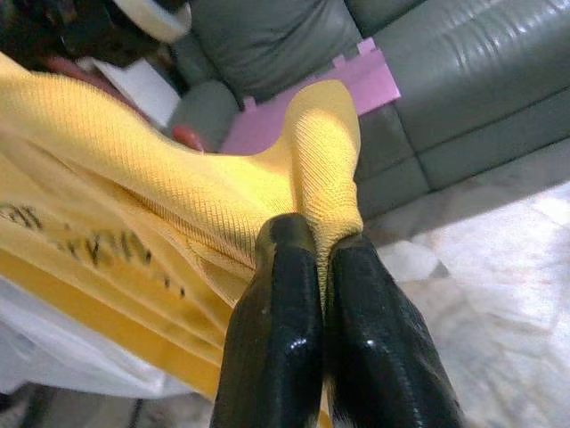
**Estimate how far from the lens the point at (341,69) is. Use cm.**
108.2 centimeters

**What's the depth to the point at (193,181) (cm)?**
10.3 centimeters

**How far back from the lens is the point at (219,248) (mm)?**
107 millimeters

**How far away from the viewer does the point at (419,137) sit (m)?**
0.913 meters

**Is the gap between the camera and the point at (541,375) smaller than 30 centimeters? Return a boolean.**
False

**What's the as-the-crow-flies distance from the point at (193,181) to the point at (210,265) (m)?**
0.027 meters

